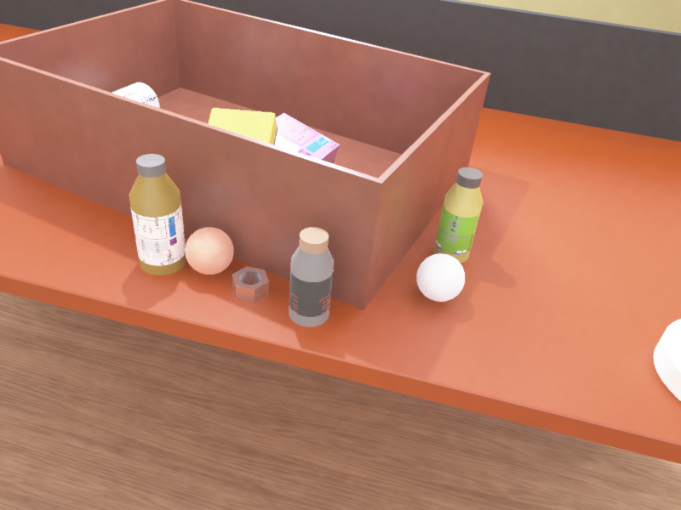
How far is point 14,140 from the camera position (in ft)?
2.711

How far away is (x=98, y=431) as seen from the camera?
1484 mm

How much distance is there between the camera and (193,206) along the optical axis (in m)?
0.720

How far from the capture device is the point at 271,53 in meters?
1.017

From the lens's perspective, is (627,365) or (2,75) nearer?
(627,365)

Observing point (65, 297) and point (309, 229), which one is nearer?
point (309, 229)

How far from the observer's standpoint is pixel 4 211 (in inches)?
30.50

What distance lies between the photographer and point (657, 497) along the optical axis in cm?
146.4

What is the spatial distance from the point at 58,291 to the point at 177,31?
62.5 centimetres

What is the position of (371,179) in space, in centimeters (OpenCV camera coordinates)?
(3.1, -7.5, 57.8)

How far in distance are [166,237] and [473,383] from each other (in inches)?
14.83

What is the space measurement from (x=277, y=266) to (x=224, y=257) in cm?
6.6

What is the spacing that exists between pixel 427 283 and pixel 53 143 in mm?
536

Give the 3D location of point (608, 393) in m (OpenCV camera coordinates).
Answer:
(0.278, 0.145, 0.604)

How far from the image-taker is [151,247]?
0.671 m

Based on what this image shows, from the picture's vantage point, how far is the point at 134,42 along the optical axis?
1009mm

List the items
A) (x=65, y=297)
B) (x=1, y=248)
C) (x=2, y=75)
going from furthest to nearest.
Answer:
(x=2, y=75), (x=1, y=248), (x=65, y=297)

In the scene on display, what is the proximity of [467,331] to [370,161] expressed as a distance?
40.0 cm

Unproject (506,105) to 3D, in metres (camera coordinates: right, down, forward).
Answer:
(0.342, -0.307, 1.194)

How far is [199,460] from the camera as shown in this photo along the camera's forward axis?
1.442 metres

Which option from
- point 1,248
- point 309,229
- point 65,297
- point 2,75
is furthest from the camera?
point 2,75

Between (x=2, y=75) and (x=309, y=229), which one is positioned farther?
(x=2, y=75)

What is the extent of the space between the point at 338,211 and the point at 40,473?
1.186 meters
